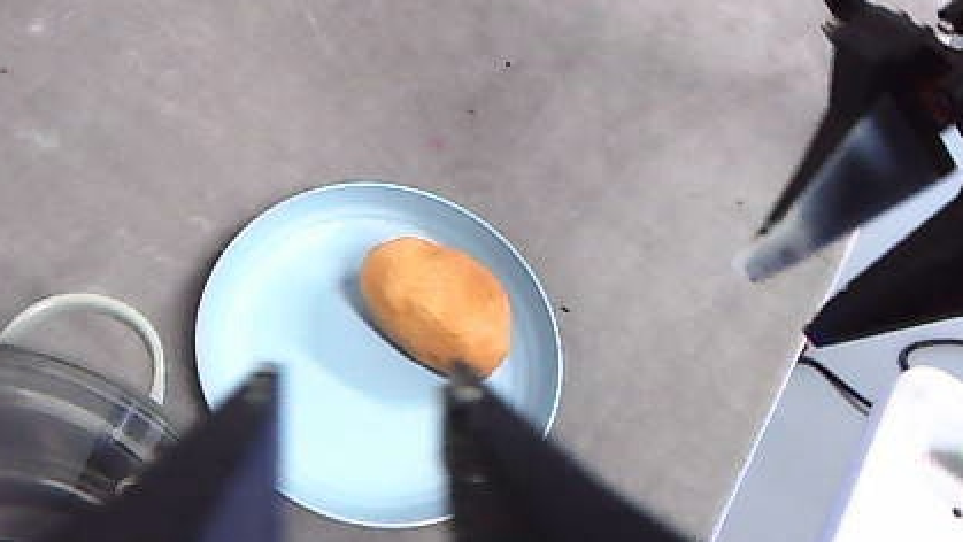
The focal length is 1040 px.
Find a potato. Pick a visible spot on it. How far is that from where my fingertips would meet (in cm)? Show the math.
Where the fingertips would meet: pixel (361, 395), depth ≈ 13.3 cm
Potato: pixel (433, 297), depth ≈ 54.1 cm
Forward = object depth − fingertip depth = 54.1 − 13.3 = 40.8 cm
Right of the fingertips ≈ 3.7 cm
Down from the fingertips ≈ 3.2 cm
Distance = √(forward² + right² + down²) = √(40.8² + 3.7² + 3.2²) = 41.1 cm
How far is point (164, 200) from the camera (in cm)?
60.8
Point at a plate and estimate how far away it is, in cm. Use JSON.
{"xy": [281, 299], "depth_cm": 58.4}
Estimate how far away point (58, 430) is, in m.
0.417
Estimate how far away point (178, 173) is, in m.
0.619
